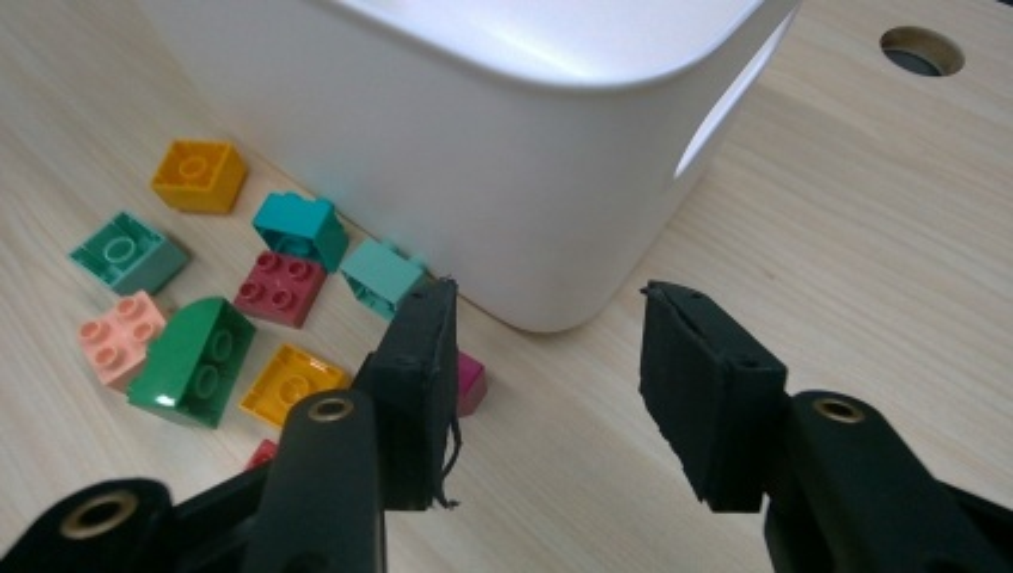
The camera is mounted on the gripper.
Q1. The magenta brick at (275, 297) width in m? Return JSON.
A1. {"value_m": 0.033}

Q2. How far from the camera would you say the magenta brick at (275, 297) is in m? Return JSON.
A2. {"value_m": 0.234}

